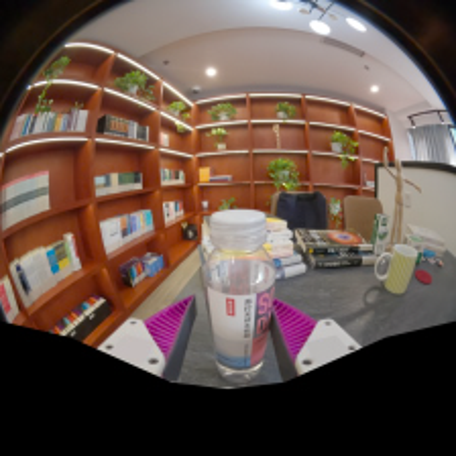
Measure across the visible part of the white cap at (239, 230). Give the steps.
Physical size ≈ 3.4 cm
Opposite edges: (210, 230), (265, 230)
Size in the image = 265 − 210 = 55 px
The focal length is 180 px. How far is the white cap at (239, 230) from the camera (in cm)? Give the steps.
Depth = focal length × physical size / size in the image = 180 × 3.4 / 55 = 11.1 cm
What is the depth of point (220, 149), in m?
2.384
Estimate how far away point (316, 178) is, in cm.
229.9
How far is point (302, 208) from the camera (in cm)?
103.6
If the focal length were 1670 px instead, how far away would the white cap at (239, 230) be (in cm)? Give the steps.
Depth = focal length × physical size / size in the image = 1670 × 3.4 / 55 = 103.2 cm
